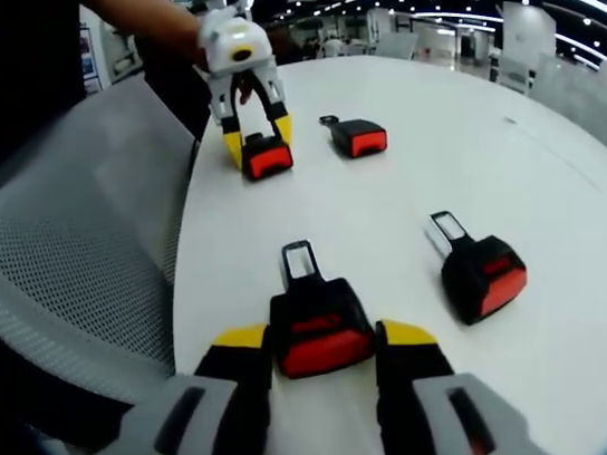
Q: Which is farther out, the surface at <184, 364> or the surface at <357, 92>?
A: The surface at <357, 92>
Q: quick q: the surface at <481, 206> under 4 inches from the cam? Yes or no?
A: No
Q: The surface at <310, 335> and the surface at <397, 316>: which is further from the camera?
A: The surface at <397, 316>
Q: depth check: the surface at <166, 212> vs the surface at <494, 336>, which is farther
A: The surface at <166, 212>
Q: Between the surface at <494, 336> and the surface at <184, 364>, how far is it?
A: 7.7 inches
